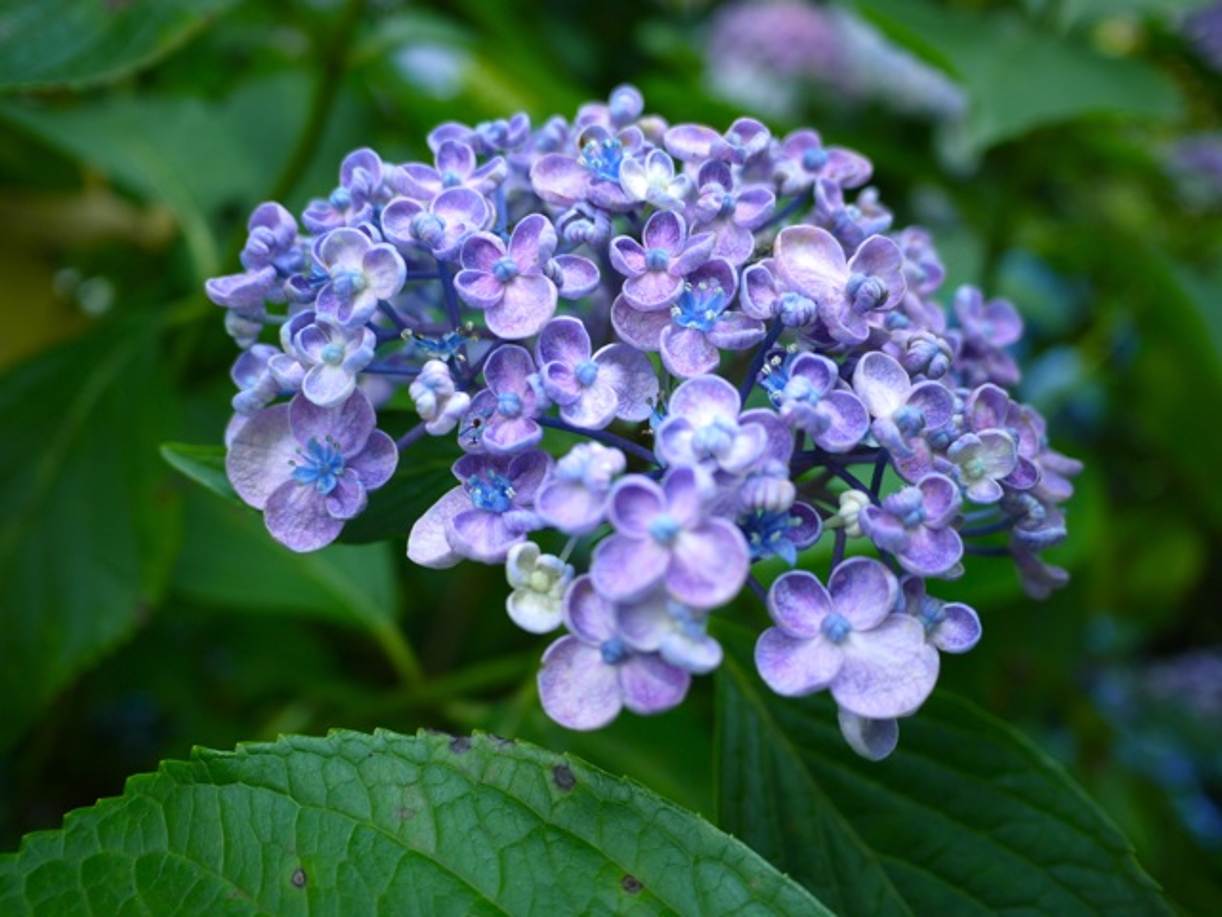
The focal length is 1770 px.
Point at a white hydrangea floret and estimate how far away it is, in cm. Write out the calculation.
Pixel: (535, 587)
Endpoints: (531, 541), (541, 633)
Size in the image = √((541 − 531)² + (633 − 541)²) = 93 px
True size ≈ 1.5 cm
Distance from the camera = focal length × true size ÷ size in the image = 1770 × 1.5 ÷ 93 = 28.5 cm
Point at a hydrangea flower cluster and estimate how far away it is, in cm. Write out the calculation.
Pixel: (650, 400)
Endpoints: (207, 285), (1062, 537)
Size in the image = √((1062 − 207)² + (537 − 285)²) = 891 px
True size ≈ 15.3 cm
Distance from the camera = focal length × true size ÷ size in the image = 1770 × 15.3 ÷ 891 = 30.4 cm
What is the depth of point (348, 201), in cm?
32.1
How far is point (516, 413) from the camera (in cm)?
29.3
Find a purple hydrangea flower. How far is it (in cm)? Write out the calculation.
Pixel: (846, 642)
Endpoints: (768, 602), (932, 684)
Size in the image = √((932 − 768)² + (684 − 602)²) = 183 px
True size ≈ 3.0 cm
Distance from the camera = focal length × true size ÷ size in the image = 1770 × 3.0 ÷ 183 = 29.0 cm
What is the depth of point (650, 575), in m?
0.269
